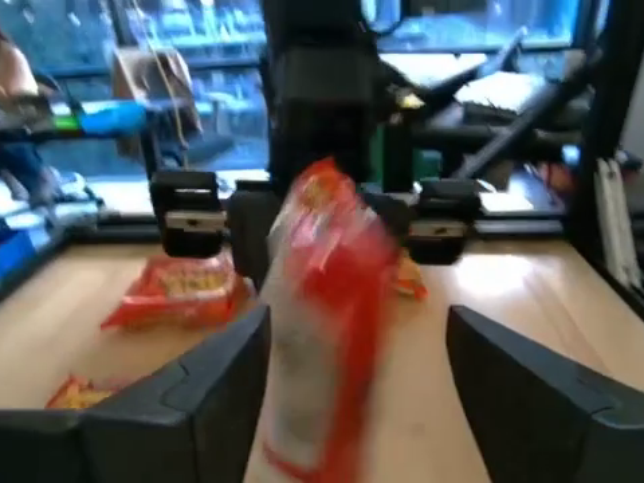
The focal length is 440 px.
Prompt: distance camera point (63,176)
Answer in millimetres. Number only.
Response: 3141

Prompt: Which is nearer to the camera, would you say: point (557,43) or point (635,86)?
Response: point (635,86)

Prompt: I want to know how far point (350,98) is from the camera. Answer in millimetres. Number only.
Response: 213

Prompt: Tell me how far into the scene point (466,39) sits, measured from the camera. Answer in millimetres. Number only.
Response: 2840

